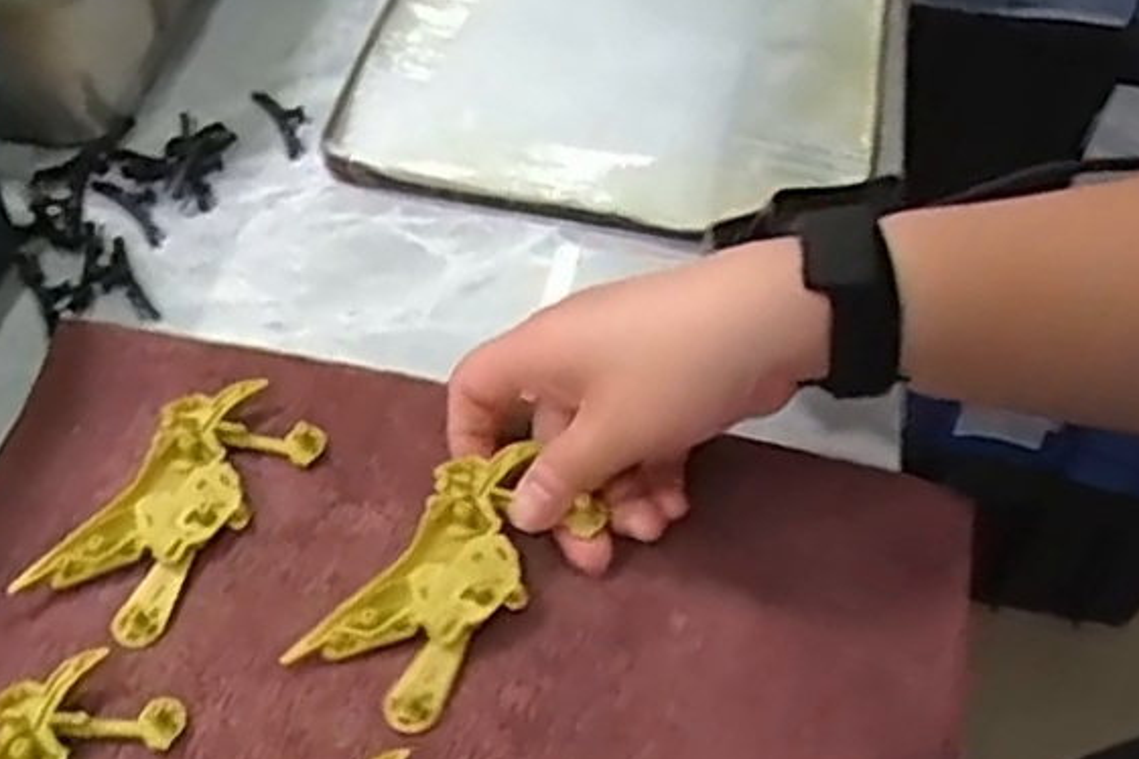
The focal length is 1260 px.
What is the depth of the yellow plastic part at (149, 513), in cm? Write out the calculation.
Endpoints: (256, 378), (66, 592)
Real size ≈ 9.8 cm
Size in pixels = √((256 − 66)² + (592 − 378)²) = 286 px
Depth = focal length × real size ÷ size in pixels = 1260 × 9.8 ÷ 286 = 43.2 cm
